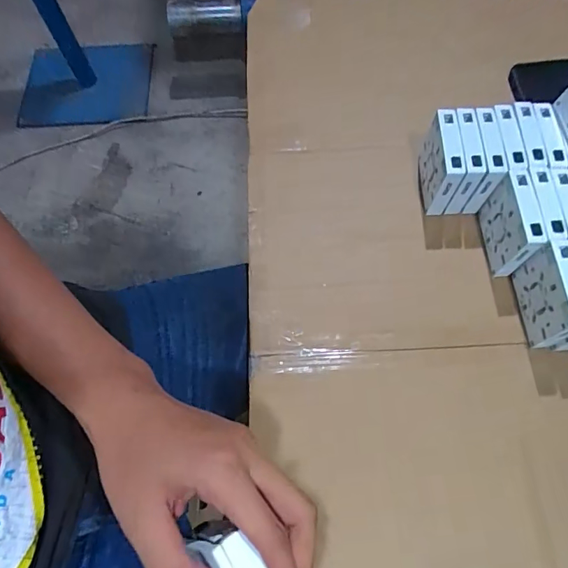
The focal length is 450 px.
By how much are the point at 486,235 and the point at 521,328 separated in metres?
0.114

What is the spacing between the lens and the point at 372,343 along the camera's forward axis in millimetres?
483

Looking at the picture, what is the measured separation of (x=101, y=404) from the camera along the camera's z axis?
11.11 inches

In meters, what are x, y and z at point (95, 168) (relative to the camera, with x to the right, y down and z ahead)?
(-0.633, -0.390, 1.506)

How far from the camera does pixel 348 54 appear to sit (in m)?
0.859

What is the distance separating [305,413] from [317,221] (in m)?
0.241

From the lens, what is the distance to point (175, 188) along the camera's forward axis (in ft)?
4.741

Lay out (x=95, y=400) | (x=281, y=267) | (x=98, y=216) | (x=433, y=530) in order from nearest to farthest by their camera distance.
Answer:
(x=95, y=400) → (x=433, y=530) → (x=281, y=267) → (x=98, y=216)

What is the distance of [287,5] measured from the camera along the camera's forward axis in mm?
674

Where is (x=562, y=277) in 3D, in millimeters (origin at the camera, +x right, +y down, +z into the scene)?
(263, -7, 417)

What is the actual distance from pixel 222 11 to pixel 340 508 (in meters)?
1.366

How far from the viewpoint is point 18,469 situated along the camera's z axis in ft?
0.972

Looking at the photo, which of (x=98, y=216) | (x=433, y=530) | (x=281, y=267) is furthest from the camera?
(x=98, y=216)

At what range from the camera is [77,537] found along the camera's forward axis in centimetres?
32.9

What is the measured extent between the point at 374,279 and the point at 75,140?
4.366 feet

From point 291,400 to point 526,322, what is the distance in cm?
26.8

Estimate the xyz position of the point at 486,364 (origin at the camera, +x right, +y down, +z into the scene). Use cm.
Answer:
(21.4, 8.5, 46.8)

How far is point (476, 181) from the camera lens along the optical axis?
47.8cm

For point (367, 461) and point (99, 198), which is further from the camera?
point (99, 198)

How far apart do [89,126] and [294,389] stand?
4.512ft

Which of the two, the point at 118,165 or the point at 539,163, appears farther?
the point at 118,165

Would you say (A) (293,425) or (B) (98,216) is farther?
(B) (98,216)

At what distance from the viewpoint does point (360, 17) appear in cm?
74.2
